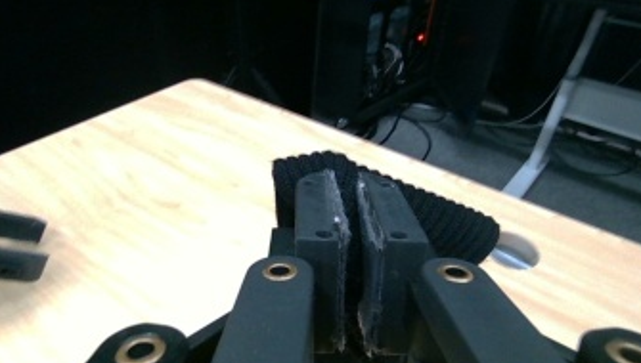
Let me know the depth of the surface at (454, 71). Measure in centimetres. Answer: 174
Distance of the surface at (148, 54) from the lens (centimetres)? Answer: 129
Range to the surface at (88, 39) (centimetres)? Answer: 111
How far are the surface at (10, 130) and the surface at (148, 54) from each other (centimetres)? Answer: 45
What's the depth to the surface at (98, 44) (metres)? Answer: 1.14
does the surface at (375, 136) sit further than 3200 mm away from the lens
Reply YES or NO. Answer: NO
